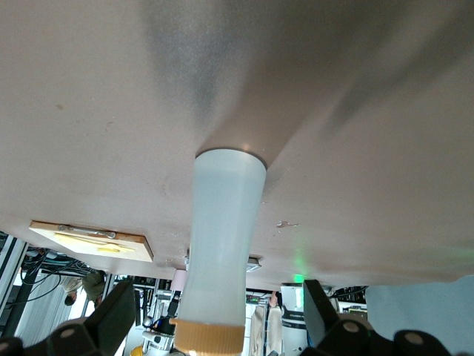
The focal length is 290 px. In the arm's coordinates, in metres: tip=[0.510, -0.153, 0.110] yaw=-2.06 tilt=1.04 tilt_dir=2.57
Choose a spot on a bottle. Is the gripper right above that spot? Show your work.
Bottle: pixel (221, 252)
Where the gripper would land: (241, 118)
Offset right in the picture ≈ -0.005 m
Offset up in the picture ≈ -0.052 m
Picture right, in the arm's axes = (cos(yaw), sin(yaw)) = (cos(-2.06), sin(-2.06)) = (-0.470, -0.883)
Picture up, in the arm's axes = (-sin(yaw), cos(yaw)) = (0.883, -0.470)
Move = offset right · picture right + offset up · picture up = -0.005 · (-0.470, -0.883) + (-0.052) · (0.883, -0.470) = (-0.044, 0.029) m
Target = tip + move = (0.510, -0.153) + (-0.044, 0.029) = (0.466, -0.124) m
Distance to move = √((-0.044)² + 0.029²) = 0.053 m
Lined up (within 0.02 m)? 0.053 ≥ 0.02, so no
